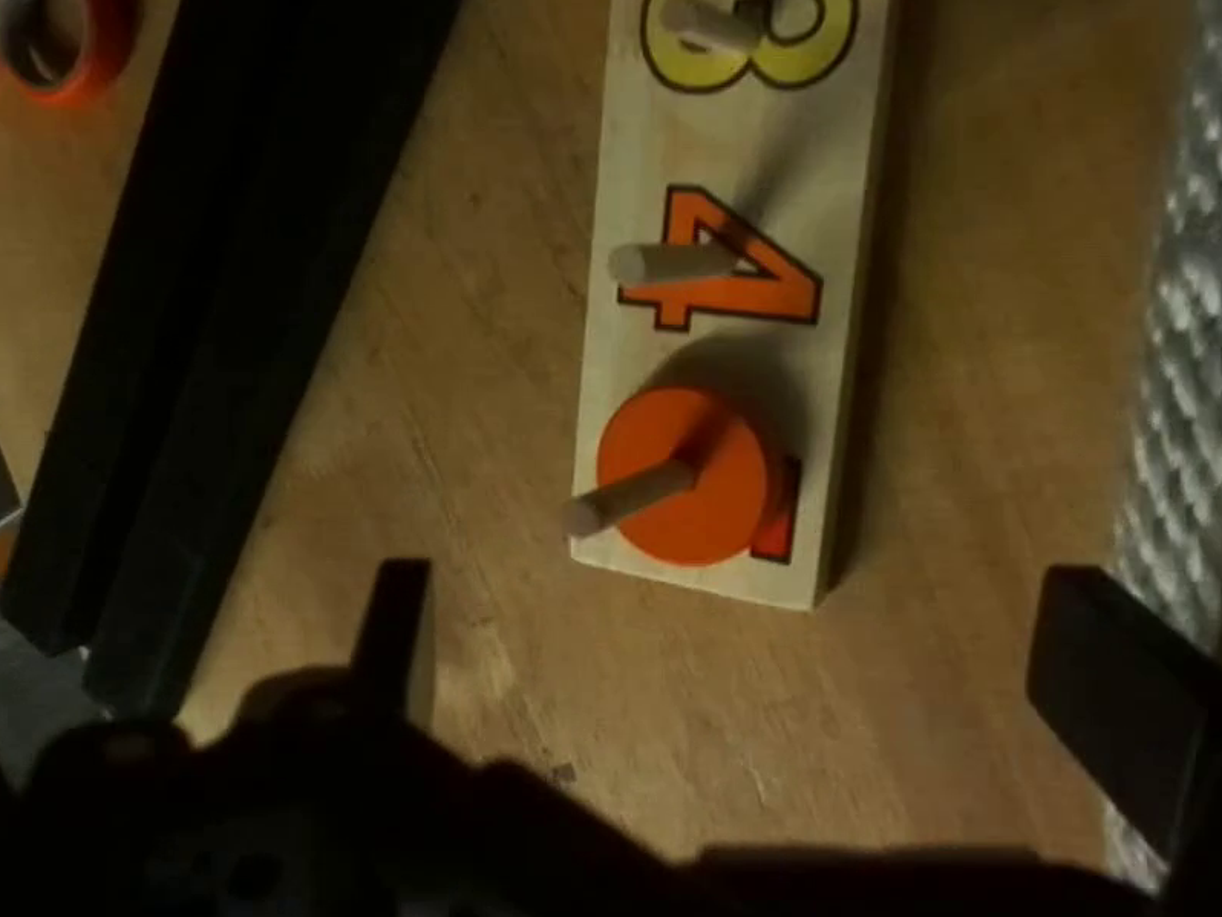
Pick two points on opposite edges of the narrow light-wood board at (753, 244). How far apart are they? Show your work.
Actual size: about 5.5 cm
Endpoints: (592, 230), (867, 255)
Size in pixels = sqrt((867 - 592)^2 + (255 - 230)^2) = 276 px
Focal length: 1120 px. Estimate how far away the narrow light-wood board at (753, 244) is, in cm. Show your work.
Depth = focal length * actual size / size in pixels = 1120 * 5.5 / 276 = 22.3 cm
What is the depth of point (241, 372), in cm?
28.3
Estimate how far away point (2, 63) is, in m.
0.324
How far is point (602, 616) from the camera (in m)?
0.255
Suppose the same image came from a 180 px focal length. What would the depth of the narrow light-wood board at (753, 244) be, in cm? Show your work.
Depth = focal length * actual size / size in pixels = 180 * 5.5 / 276 = 3.6 cm
